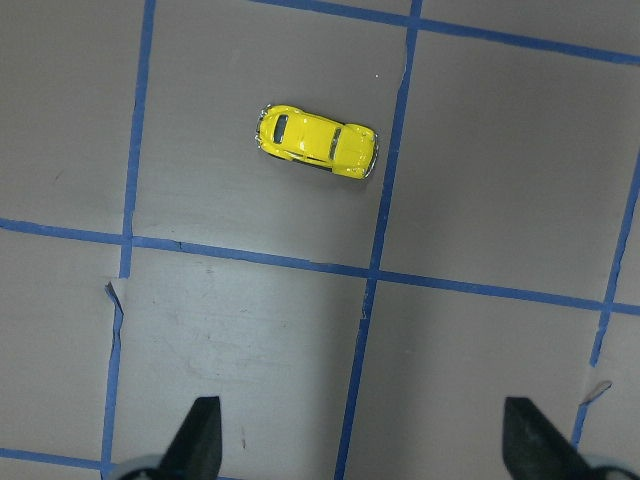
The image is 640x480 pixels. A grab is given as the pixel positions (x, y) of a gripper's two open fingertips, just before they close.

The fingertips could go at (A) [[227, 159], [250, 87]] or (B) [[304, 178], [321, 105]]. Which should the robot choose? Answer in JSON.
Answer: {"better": "B", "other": "misses"}

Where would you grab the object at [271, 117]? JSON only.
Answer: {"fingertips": [[307, 177], [326, 108]]}

